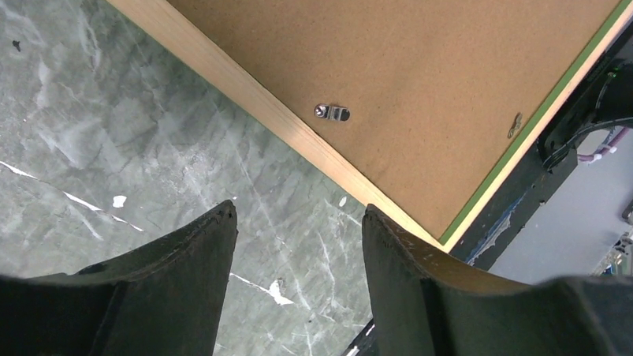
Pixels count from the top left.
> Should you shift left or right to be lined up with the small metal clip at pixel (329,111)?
right
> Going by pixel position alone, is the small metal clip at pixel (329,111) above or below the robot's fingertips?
above
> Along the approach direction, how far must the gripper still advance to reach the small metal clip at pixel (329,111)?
6.8 cm
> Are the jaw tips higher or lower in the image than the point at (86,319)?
higher
